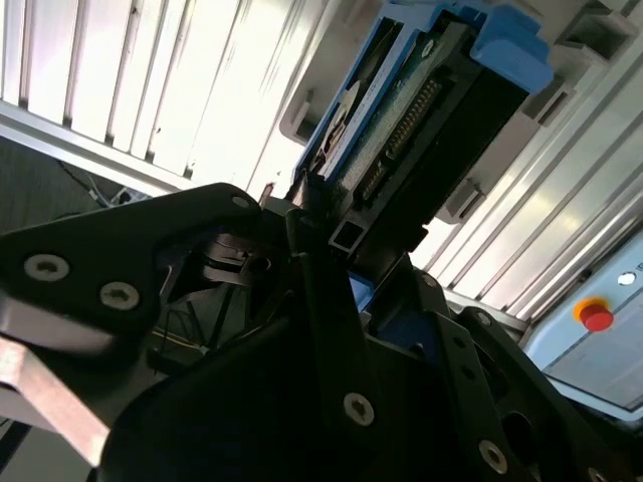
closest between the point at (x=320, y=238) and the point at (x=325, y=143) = the point at (x=320, y=238)
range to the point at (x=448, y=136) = 101 millimetres
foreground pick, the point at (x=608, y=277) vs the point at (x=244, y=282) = the point at (x=244, y=282)
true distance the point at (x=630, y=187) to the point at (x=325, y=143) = 382 millimetres
